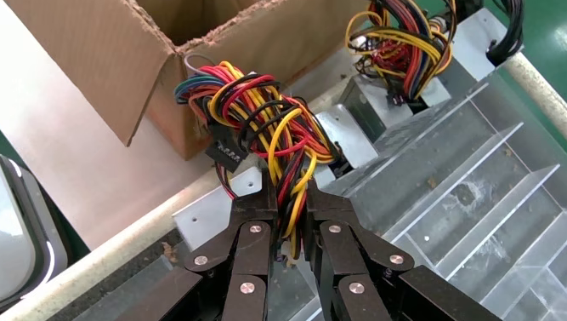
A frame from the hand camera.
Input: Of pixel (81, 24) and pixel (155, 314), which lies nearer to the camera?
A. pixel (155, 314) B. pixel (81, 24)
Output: A. pixel (155, 314)
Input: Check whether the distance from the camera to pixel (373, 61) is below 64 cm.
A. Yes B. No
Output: A. Yes
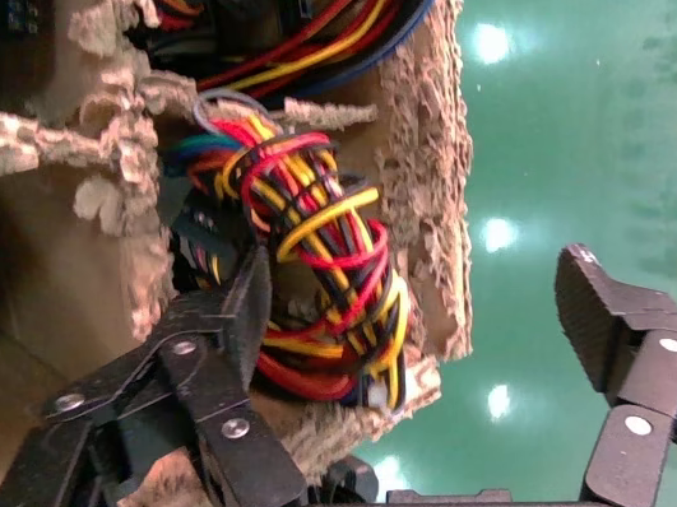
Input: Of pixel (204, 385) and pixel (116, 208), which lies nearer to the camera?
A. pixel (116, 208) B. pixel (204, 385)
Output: B. pixel (204, 385)
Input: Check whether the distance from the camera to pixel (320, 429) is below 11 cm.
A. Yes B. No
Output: B. No
